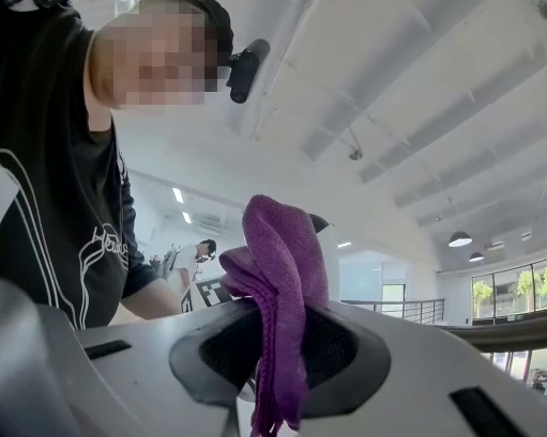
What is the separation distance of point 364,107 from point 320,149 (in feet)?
3.70

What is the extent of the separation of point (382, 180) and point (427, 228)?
3.01 m

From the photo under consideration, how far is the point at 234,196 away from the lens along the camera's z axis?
2.59 metres

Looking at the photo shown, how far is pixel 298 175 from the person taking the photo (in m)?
3.13

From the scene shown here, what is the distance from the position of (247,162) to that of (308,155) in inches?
52.25

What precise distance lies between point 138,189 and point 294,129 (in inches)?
217.57

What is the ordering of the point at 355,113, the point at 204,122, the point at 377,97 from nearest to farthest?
the point at 377,97
the point at 355,113
the point at 204,122

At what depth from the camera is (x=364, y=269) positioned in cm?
559.5

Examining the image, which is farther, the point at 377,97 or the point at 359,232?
the point at 359,232

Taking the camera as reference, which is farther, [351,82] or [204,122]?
[204,122]

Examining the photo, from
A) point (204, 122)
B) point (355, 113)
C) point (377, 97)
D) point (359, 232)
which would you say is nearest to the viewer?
point (377, 97)

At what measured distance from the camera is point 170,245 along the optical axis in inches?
267.14

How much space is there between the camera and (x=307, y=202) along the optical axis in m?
3.08

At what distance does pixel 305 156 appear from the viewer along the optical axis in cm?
330.3

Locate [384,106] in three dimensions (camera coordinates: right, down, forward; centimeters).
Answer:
(178.5, -185.2, 198.0)

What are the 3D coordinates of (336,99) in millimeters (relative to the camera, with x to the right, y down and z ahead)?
(951, -1847, 2064)

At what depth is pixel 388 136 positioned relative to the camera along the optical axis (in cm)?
248.8

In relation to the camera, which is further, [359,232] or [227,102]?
[359,232]

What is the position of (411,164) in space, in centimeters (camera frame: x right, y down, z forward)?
(305.7, -123.7, 280.0)

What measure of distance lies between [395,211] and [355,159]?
3183mm

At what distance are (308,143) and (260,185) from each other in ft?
4.23

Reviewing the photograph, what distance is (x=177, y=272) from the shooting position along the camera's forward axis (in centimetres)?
158.1

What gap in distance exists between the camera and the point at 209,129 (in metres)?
2.71
